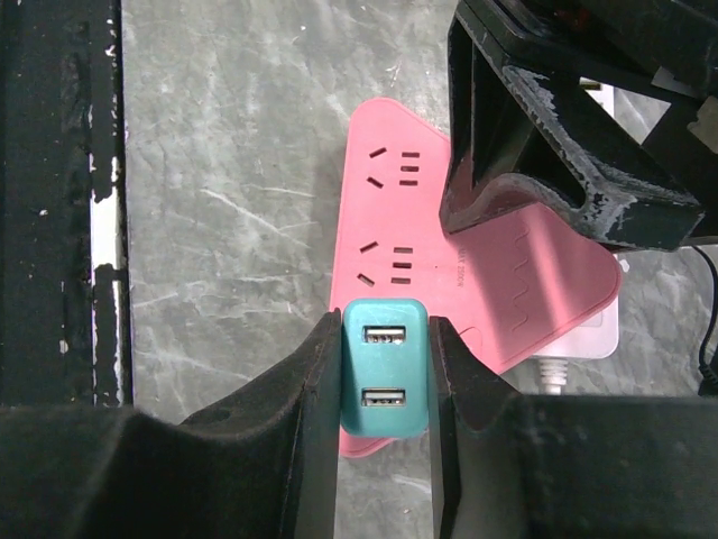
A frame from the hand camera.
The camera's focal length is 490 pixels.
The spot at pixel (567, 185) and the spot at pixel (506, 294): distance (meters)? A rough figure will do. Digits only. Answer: 0.10
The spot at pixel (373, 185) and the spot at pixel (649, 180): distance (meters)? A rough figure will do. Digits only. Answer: 0.13
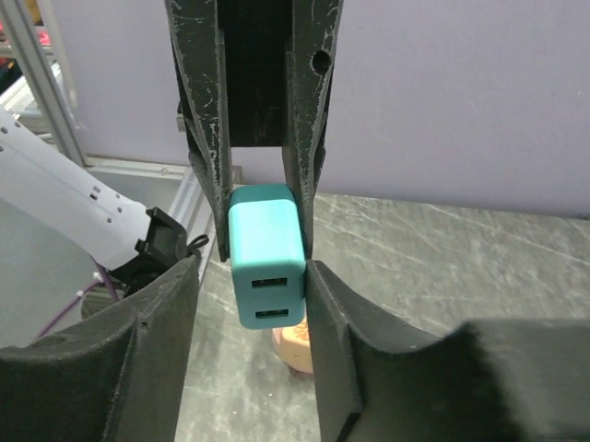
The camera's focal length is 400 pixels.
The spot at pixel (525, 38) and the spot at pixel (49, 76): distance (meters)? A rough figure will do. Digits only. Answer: 0.68
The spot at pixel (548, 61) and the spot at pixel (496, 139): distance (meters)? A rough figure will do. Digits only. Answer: 0.13
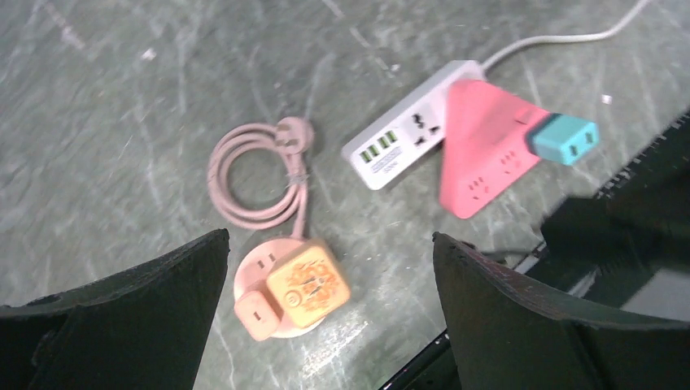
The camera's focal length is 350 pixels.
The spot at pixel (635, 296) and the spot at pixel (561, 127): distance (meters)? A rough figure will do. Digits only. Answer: 0.24
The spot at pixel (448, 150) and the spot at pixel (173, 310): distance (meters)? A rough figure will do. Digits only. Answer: 0.30
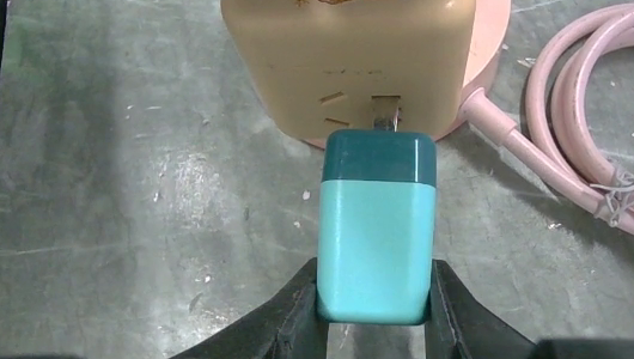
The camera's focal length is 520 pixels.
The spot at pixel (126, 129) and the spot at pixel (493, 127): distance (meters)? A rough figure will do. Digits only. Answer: 0.14
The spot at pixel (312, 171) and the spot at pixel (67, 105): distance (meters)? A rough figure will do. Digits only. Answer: 0.10
